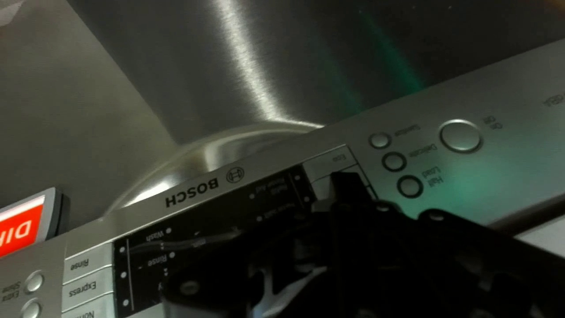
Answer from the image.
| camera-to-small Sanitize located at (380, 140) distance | 19.1 cm |
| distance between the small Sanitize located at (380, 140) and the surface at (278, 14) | 22.8 cm |
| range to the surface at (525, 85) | 19.6 cm |
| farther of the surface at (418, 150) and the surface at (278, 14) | the surface at (278, 14) |
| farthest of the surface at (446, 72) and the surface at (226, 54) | the surface at (226, 54) |
